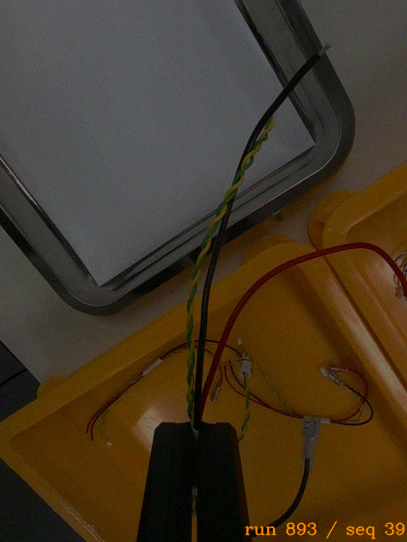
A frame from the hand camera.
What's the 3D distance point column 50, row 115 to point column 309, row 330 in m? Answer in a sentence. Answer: Measured point to point, point column 50, row 115 and point column 309, row 330 are 0.278 metres apart.
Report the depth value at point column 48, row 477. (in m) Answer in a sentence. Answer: From where the picture was taken, point column 48, row 477 is about 0.289 metres away.
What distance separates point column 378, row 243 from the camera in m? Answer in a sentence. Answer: Point column 378, row 243 lies at roughly 0.270 metres from the camera.
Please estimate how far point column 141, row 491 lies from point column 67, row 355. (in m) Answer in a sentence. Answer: distance from point column 141, row 491 to point column 67, row 355 is roughly 0.178 metres
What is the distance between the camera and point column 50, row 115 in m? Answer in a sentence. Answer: In camera coordinates, point column 50, row 115 has a depth of 0.257 metres.
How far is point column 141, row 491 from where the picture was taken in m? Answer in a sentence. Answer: Point column 141, row 491 lies at roughly 0.365 metres from the camera.
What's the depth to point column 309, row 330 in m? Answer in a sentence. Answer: The range from the camera to point column 309, row 330 is 0.296 metres.
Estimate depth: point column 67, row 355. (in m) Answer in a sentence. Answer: In this image, the depth of point column 67, row 355 is roughly 0.327 metres.
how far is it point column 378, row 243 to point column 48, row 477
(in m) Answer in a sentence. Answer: Between point column 378, row 243 and point column 48, row 477, the distance is 0.344 metres.
